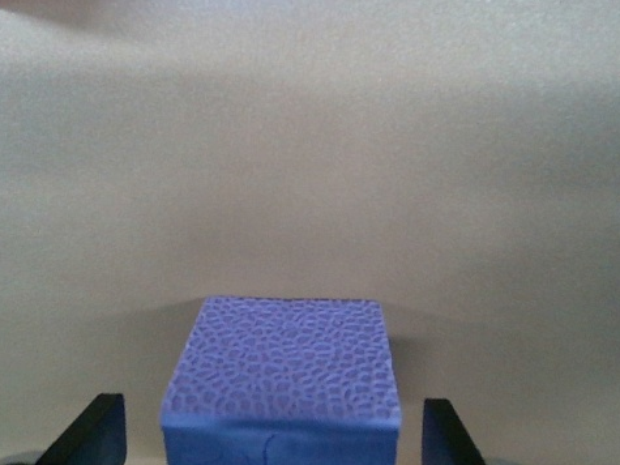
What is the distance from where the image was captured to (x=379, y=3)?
0.453 feet

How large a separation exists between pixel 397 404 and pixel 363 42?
3.82 inches

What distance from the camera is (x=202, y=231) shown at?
16.4 cm

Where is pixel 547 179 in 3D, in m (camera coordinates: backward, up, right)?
(-0.155, 0.016, 0.073)

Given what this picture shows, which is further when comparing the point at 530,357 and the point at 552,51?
the point at 530,357

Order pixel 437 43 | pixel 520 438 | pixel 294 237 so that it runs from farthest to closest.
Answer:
pixel 520 438
pixel 294 237
pixel 437 43

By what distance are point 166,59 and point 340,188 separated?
63mm

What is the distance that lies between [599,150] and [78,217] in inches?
6.44

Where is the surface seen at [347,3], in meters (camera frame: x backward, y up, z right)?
(-0.138, 0.063, 0.010)

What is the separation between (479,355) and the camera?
0.18 metres

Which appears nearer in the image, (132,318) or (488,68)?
(488,68)

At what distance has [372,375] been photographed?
131 mm

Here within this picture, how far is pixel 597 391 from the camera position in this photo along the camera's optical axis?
0.600 feet

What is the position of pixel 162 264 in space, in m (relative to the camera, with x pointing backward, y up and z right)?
(-0.168, -0.011, -0.049)

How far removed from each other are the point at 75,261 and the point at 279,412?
0.09 m

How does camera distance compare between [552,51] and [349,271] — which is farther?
[349,271]

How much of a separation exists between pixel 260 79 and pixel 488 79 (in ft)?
0.21

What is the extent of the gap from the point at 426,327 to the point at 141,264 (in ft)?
0.33

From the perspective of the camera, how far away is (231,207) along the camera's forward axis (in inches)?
6.31

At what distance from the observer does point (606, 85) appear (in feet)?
0.47

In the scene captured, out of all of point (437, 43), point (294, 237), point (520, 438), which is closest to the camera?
point (437, 43)

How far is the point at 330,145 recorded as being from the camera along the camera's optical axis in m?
0.15

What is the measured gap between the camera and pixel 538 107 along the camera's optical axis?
14.7 cm
